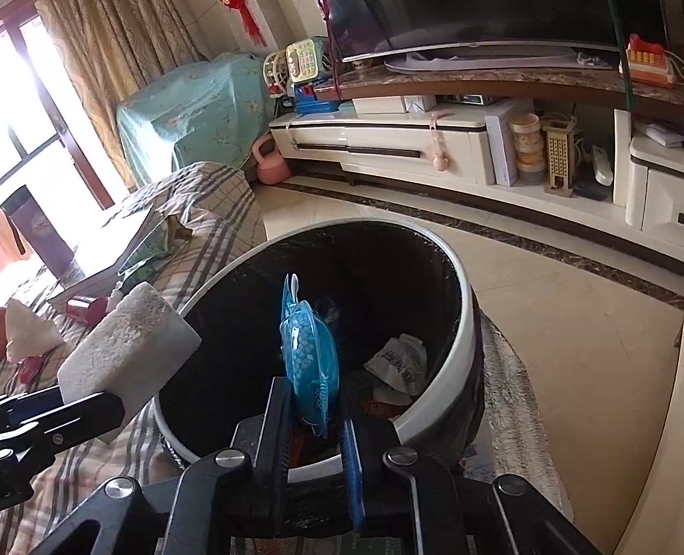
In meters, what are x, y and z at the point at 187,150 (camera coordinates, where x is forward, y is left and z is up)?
(1.565, 0.730, 0.618)

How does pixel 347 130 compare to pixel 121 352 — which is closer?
pixel 121 352

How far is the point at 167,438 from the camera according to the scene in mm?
160

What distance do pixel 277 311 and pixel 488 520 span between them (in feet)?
0.836

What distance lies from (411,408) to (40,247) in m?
0.694

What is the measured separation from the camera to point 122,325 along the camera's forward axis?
0.160 m

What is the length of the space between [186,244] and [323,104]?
1.235 metres

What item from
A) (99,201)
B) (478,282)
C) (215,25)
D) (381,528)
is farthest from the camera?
(99,201)

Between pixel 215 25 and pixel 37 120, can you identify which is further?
pixel 37 120

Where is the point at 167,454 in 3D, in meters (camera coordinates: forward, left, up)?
(0.182, 0.103, -0.106)

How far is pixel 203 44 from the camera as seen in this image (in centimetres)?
219.7

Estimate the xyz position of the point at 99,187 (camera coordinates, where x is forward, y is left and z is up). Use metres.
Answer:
(2.200, 1.766, 0.691)

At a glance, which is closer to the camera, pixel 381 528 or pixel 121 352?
pixel 381 528

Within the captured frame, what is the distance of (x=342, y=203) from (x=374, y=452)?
141.5 cm

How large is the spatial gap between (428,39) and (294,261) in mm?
1131

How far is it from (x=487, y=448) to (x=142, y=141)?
221.8 centimetres

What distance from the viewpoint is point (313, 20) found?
1.494m

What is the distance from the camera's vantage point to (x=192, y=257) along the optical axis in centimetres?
37.6

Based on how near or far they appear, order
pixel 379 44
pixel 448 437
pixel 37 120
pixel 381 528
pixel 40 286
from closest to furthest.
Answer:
pixel 381 528 < pixel 448 437 < pixel 40 286 < pixel 379 44 < pixel 37 120

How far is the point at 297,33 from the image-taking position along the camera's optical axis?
163.8 cm

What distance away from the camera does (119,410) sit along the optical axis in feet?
0.454

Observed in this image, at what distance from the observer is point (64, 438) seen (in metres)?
0.109

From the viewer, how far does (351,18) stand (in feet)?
3.837
